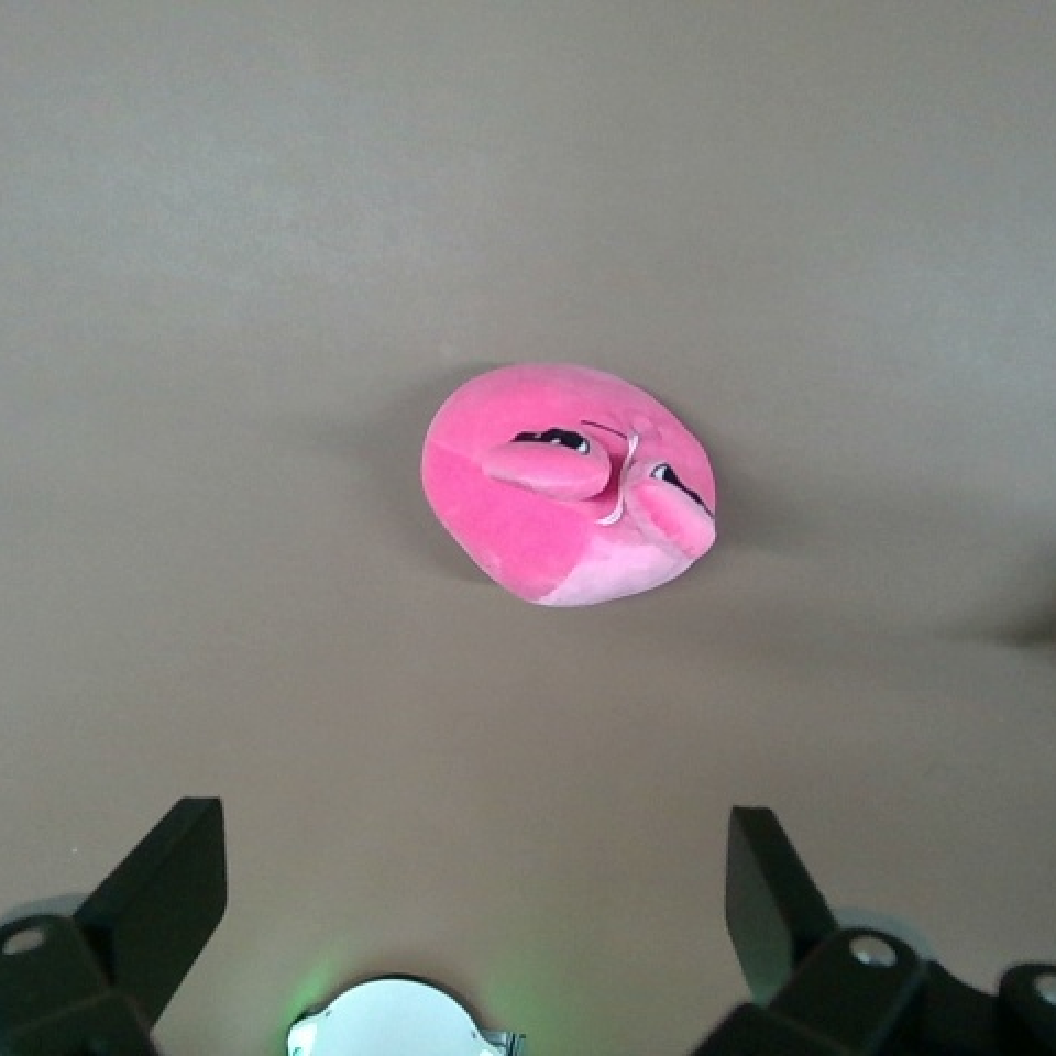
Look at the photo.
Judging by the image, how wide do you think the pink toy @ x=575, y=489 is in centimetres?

Approximately 17.4 centimeters.

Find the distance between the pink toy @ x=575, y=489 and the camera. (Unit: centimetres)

Approximately 42.3 centimeters.

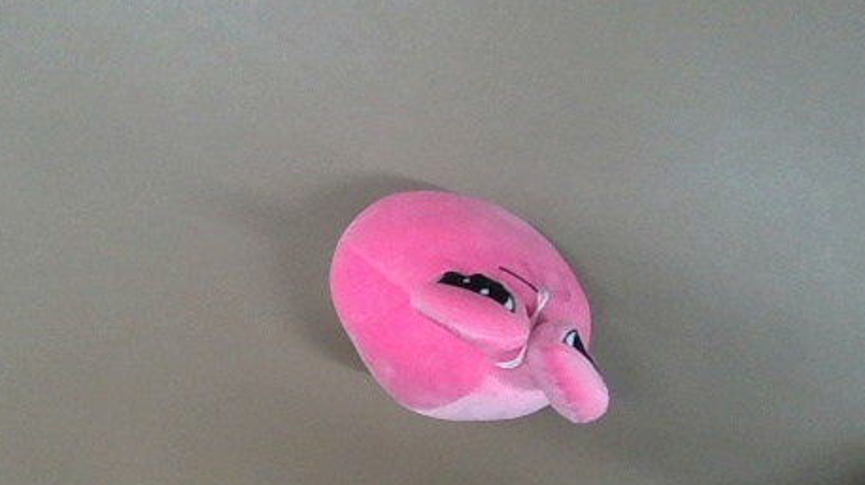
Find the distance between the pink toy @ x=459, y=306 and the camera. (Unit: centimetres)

Approximately 39.2 centimeters.

